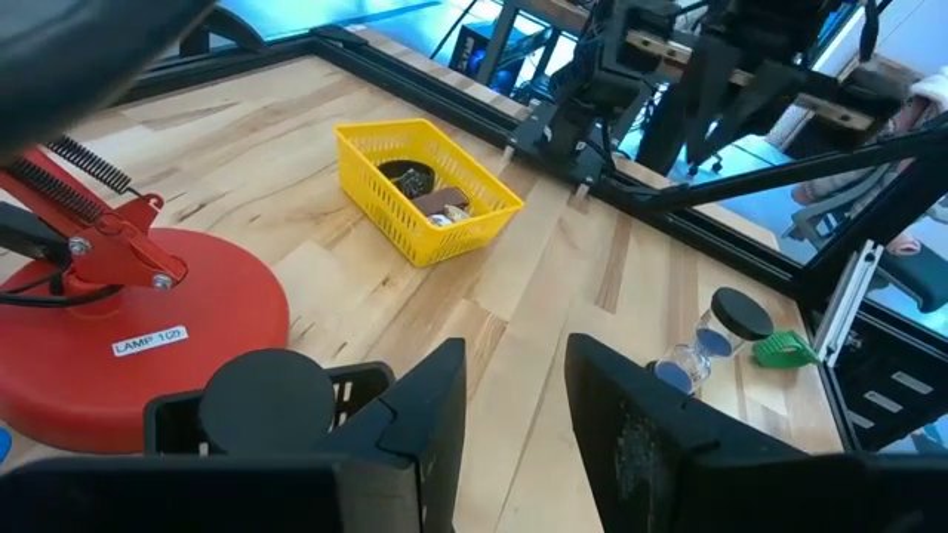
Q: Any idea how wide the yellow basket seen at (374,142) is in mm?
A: 165
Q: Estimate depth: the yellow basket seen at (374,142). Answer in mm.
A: 460
